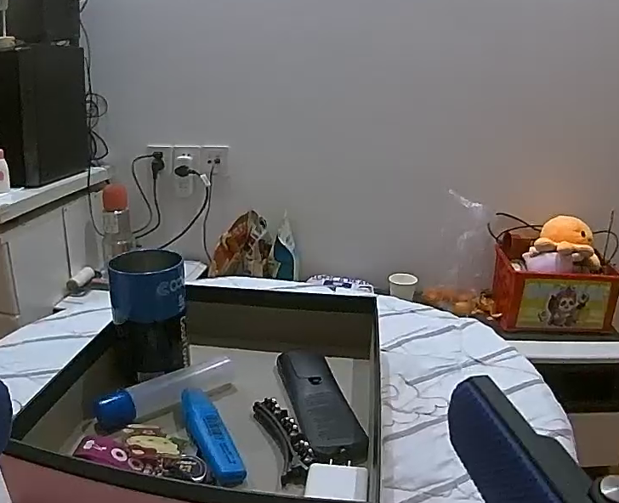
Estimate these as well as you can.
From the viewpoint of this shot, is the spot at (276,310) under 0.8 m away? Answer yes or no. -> yes
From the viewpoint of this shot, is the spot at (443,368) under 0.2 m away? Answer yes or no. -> no
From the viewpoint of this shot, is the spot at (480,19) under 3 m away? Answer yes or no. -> yes
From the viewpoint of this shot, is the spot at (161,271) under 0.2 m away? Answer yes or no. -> no
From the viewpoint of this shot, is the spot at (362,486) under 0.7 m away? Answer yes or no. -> yes
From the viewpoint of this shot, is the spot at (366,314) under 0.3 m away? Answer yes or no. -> no
